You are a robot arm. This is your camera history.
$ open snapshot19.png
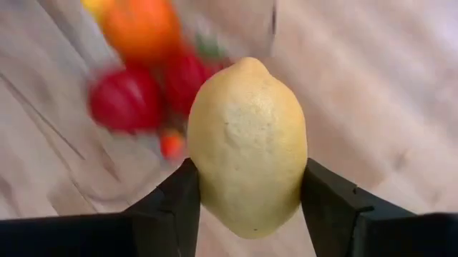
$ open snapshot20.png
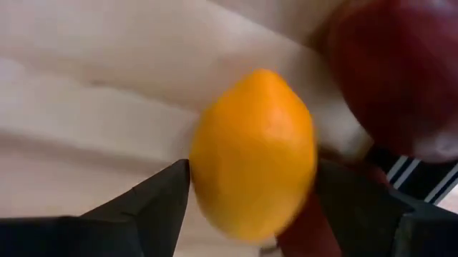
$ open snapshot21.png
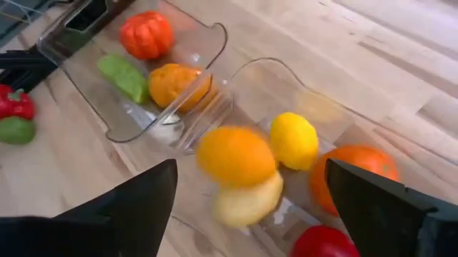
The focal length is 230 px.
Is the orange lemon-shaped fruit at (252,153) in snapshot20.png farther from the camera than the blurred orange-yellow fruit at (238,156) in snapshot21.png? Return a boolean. false
